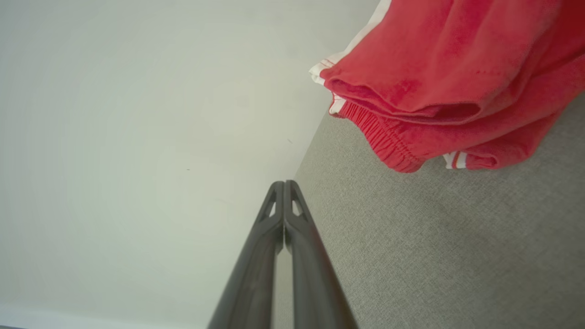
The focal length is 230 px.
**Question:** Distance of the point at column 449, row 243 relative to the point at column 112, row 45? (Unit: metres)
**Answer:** Best guess: 0.634 m.

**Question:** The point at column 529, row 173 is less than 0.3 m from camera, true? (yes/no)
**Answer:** yes

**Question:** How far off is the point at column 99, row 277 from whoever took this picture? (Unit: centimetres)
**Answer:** Looks like 65.1 cm.

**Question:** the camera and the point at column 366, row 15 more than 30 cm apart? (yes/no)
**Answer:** yes

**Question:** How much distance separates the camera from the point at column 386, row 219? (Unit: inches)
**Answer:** 8.5 in from the camera.

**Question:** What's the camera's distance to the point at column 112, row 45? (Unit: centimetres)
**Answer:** Looks like 42.8 cm.

